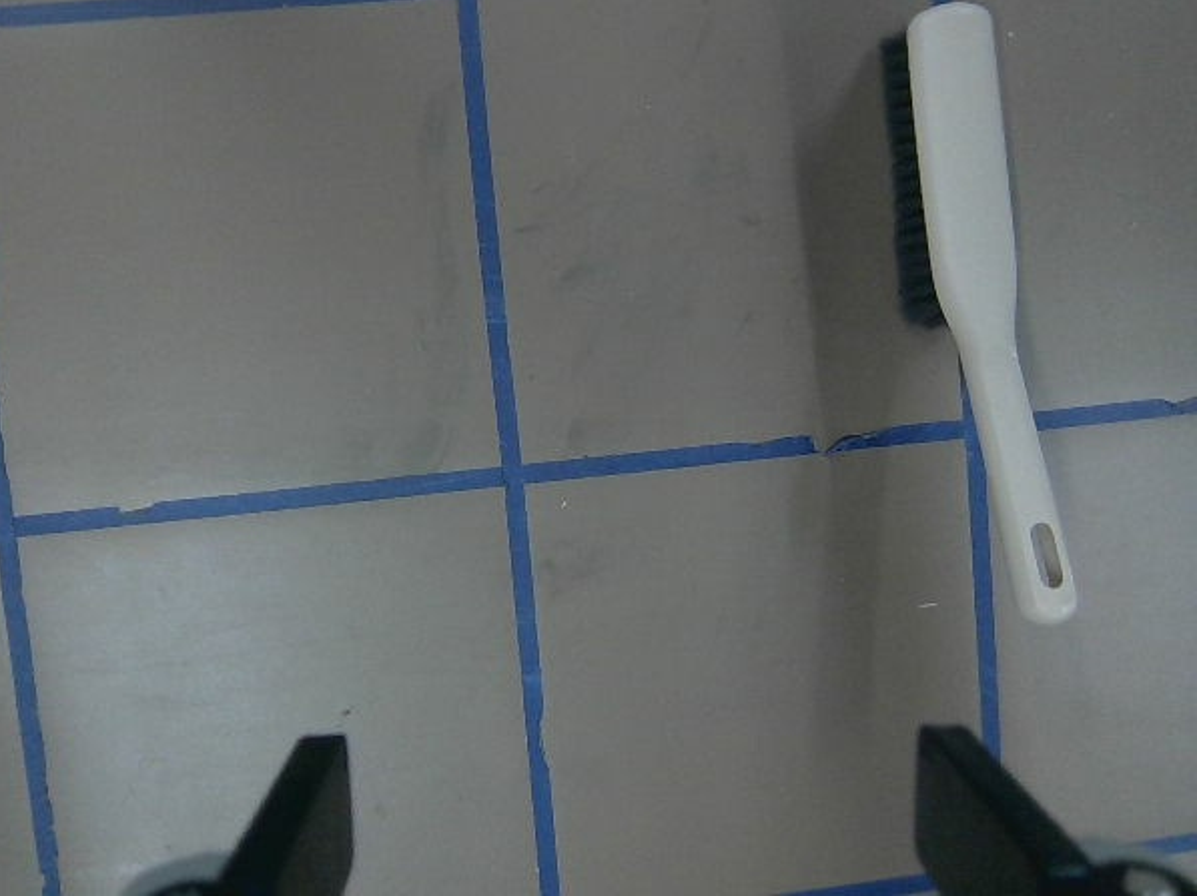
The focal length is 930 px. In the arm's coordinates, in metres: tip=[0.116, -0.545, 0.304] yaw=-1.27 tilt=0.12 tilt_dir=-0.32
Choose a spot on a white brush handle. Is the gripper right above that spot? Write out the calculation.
White brush handle: at (949, 39)
Where the gripper would land: (545, 532)
Gap right in the image ≈ 0.186 m
Gap up in the image ≈ 0.227 m
Image right, in the arm's axes = (cos(yaw), sin(yaw)) = (cos(-1.27), sin(-1.27)) = (0.296, -0.955)
Image up, in the arm's axes = (-sin(yaw), cos(yaw)) = (0.955, 0.296)
Move = gap right · image right + gap up · image up = 0.186 · (0.296, -0.955) + 0.227 · (0.955, 0.296) = (0.272, -0.110) m
Target = tip + move = (0.116, -0.545) + (0.272, -0.110) = (0.388, -0.655) m
Length of the move = √(0.272² + (-0.110)²) = 0.293 m
Lined up (within 0.02 m)? 0.293 ≥ 0.02, so no
